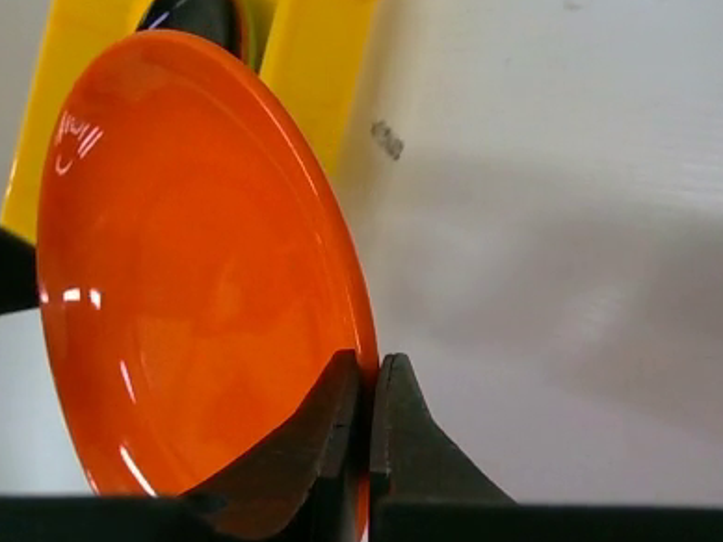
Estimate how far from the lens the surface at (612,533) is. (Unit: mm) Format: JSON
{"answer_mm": 32}

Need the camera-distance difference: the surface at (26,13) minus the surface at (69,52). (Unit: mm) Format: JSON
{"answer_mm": 124}

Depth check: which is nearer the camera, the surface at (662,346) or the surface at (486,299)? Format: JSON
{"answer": "surface at (662,346)"}

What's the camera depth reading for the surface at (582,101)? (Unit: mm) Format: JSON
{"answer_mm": 296}

